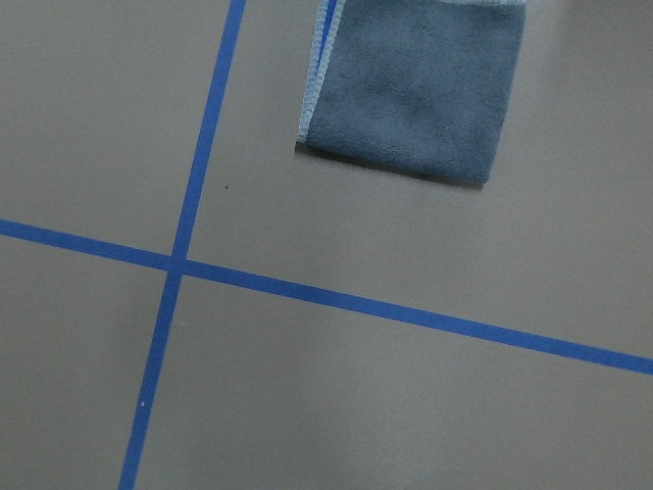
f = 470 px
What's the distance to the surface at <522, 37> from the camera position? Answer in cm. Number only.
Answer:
31
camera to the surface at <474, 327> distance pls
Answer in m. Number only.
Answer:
0.31
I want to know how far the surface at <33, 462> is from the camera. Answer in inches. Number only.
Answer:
12
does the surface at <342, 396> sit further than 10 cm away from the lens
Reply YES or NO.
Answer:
YES.
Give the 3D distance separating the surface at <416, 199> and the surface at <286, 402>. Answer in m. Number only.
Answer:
0.16
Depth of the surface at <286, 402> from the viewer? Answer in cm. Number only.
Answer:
31
